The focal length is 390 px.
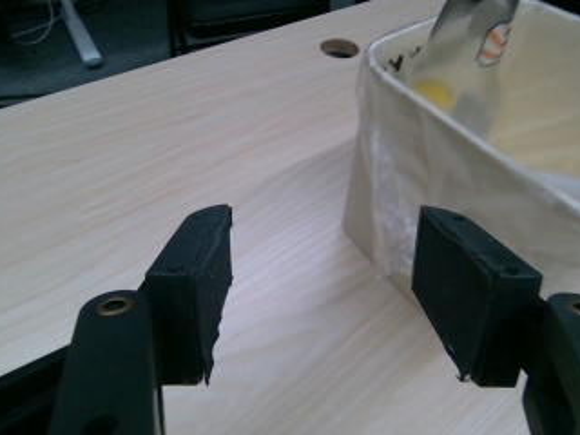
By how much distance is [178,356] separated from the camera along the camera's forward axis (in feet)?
0.252

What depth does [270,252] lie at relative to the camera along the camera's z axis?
0.990 ft

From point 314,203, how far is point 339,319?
105 millimetres

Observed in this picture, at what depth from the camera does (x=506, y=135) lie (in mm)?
316

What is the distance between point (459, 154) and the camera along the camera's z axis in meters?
0.176

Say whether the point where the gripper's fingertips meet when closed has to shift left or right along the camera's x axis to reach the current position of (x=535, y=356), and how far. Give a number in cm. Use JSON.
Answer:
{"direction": "right", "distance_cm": 3.5}

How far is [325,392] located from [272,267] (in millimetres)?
95

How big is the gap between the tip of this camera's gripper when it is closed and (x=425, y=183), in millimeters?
109

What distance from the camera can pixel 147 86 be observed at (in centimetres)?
43.0

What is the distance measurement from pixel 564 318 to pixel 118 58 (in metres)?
1.842

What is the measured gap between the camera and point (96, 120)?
1.281 ft

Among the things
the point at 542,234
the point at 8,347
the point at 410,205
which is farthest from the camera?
the point at 8,347

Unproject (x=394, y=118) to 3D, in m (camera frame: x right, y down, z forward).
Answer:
(0.053, -0.051, 0.202)

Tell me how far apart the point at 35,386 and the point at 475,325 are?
0.260ft

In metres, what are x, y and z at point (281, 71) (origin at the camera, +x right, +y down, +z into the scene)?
(-0.010, -0.170, 0.459)

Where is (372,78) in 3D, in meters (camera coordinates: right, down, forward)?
(0.043, -0.073, 0.206)

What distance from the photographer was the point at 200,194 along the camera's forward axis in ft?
1.099

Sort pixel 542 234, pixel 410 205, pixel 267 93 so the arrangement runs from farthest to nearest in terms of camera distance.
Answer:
1. pixel 267 93
2. pixel 410 205
3. pixel 542 234

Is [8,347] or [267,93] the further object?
[267,93]

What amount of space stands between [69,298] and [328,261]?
7.32 inches

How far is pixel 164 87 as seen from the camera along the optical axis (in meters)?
0.429

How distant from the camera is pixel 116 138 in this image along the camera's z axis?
0.375 m

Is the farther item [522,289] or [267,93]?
[267,93]

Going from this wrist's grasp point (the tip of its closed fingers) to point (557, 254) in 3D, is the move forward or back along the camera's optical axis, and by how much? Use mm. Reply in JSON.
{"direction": "forward", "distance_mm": 50}

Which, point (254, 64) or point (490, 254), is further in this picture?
point (254, 64)

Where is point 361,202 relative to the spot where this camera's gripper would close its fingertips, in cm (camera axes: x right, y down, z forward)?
(4.0, -1.8, 16.3)

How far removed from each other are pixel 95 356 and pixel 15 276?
0.919ft
